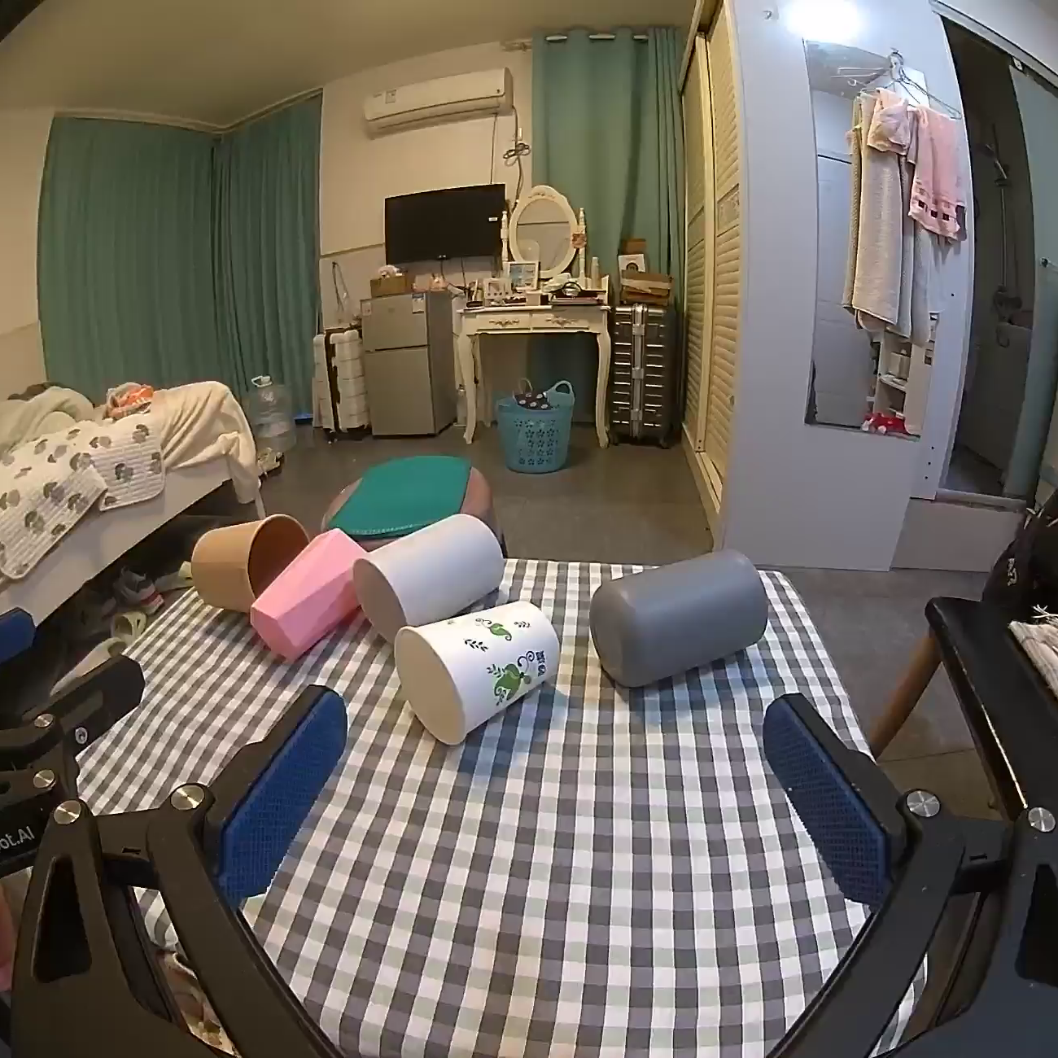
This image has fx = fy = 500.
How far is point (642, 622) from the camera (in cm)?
28.2
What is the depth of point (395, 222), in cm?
237.7
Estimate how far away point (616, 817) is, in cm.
22.5
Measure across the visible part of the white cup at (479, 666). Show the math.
True span ≈ 5.9 cm
Opposite edges: (468, 614), (491, 717)
Apparent span = √((491 - 468)² + (717 - 614)²) = 106 px
